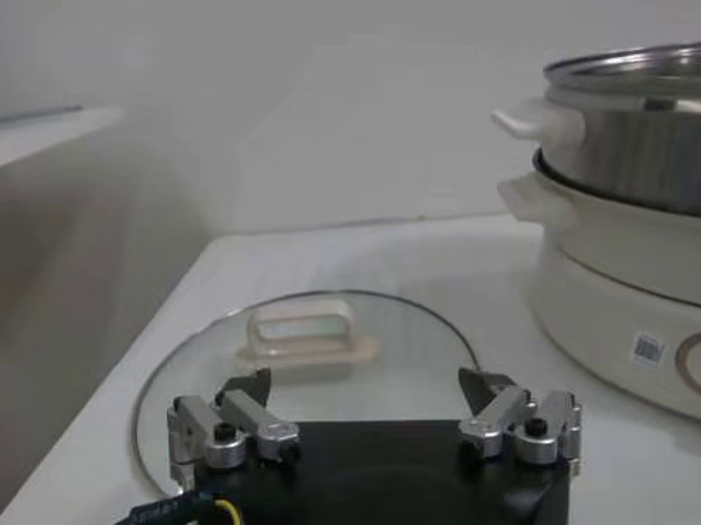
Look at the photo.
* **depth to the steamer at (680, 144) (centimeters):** 24.9
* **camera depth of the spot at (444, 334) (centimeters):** 42.9
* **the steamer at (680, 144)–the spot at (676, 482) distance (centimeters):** 19.6
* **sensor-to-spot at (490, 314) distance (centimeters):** 45.9
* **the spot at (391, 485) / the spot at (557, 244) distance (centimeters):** 27.8
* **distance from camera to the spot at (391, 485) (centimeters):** 13.4
